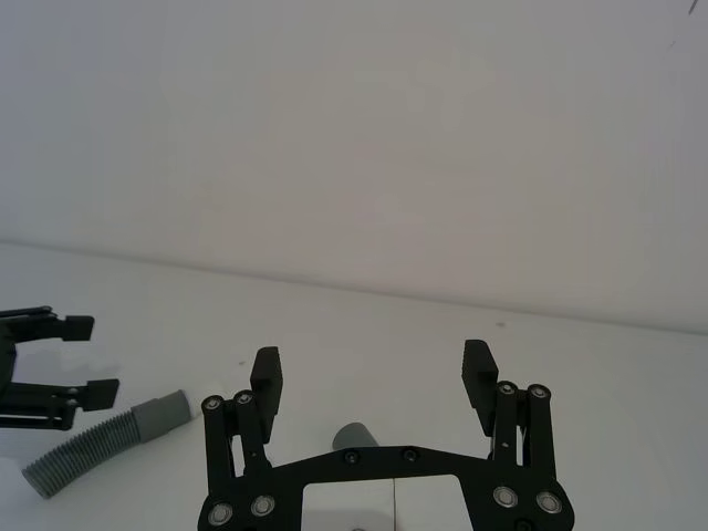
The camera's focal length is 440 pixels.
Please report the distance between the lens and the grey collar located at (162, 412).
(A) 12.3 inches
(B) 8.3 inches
(A) 12.3 inches
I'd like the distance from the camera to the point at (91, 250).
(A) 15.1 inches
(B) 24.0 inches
(B) 24.0 inches
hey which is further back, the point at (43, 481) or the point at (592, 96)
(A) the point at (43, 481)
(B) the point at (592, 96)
(B) the point at (592, 96)
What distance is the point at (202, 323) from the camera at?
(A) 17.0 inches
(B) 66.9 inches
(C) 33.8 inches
(A) 17.0 inches
